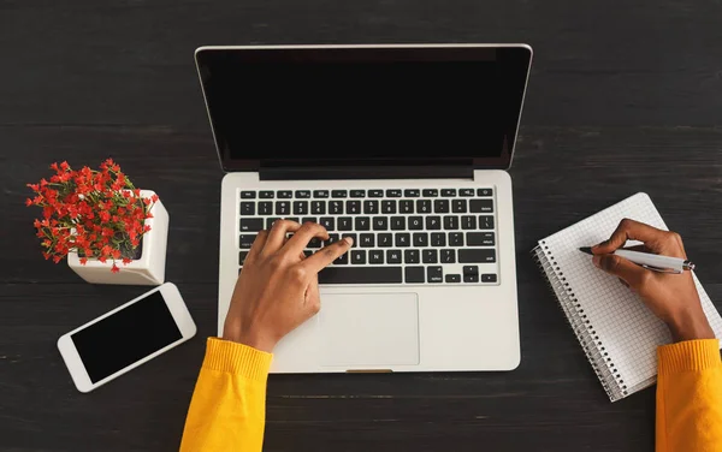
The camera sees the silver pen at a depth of 1.057 metres.
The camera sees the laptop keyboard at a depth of 1.109 metres.
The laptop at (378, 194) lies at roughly 1.118 metres from the camera.
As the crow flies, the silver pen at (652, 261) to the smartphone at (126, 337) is 0.536 metres.
